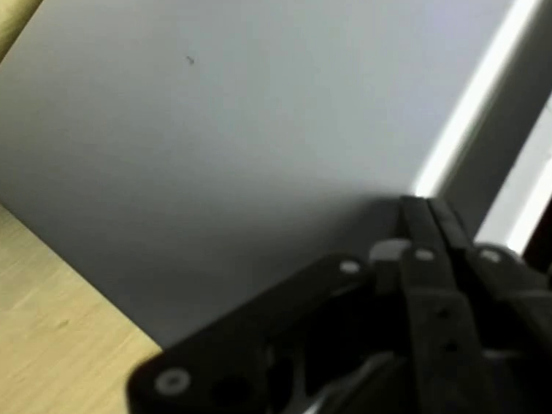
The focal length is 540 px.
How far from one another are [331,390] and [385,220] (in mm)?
63

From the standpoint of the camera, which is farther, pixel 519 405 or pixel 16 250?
pixel 16 250

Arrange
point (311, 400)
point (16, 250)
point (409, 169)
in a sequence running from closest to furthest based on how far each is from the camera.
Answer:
point (311, 400) → point (409, 169) → point (16, 250)

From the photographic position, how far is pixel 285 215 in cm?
18.0

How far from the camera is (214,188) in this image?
0.620ft

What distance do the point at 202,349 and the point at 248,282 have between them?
0.078 metres

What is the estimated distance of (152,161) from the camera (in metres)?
0.199

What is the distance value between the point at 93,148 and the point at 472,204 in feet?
0.460

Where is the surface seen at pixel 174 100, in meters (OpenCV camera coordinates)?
(-0.038, -0.040, 0.201)

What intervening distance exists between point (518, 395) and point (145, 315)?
132 millimetres

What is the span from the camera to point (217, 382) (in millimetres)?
93

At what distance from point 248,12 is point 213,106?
0.125 feet

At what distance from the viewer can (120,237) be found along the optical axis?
0.648 ft

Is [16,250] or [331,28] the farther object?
[16,250]

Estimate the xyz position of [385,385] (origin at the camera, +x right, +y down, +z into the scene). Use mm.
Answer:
(18, 30, 90)

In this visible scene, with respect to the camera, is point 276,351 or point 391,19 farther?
point 391,19

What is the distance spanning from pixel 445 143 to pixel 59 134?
14.7cm

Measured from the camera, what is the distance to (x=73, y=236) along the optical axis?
0.670 feet

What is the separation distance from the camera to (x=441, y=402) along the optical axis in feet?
0.248

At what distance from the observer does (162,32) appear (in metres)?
0.209

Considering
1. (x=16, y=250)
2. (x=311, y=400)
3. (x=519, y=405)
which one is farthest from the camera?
(x=16, y=250)

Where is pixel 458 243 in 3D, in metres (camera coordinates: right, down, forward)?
(0.048, 0.010, 0.138)

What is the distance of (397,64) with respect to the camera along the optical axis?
17.7 cm
